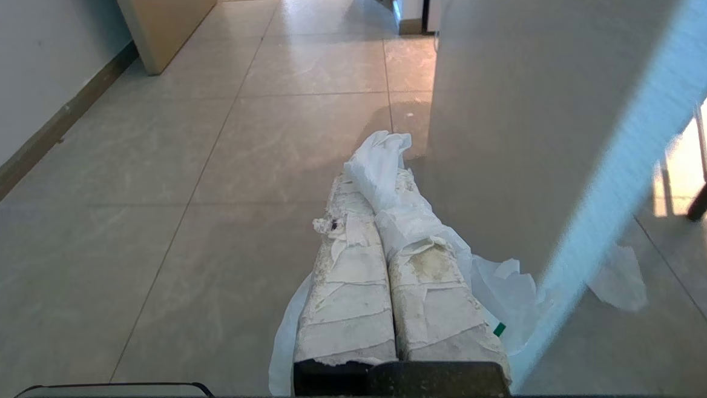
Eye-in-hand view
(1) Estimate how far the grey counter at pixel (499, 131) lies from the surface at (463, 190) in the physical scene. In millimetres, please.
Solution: Around 186 mm, point to point.
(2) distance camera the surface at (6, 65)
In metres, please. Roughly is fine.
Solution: Around 1.21 m.
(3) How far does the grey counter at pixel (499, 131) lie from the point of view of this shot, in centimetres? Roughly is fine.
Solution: About 45 cm.
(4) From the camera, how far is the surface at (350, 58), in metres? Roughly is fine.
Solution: Roughly 1.78 m.
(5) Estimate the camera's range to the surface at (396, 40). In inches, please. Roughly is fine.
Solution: Roughly 75 in from the viewpoint.
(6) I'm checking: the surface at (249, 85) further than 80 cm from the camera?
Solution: Yes
